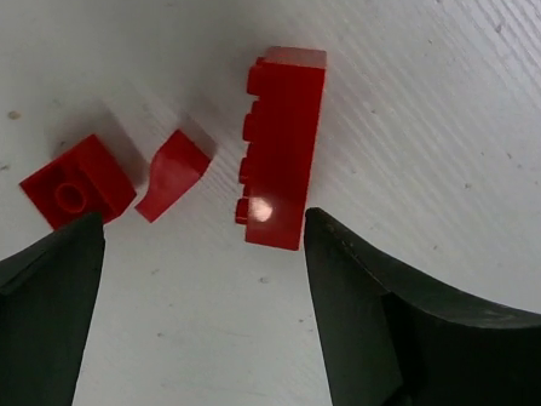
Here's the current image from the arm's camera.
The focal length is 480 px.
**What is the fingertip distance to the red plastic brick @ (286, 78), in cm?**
5.0 centimetres

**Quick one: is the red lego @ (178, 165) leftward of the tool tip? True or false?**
True

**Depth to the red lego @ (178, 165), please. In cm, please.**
17.9 centimetres

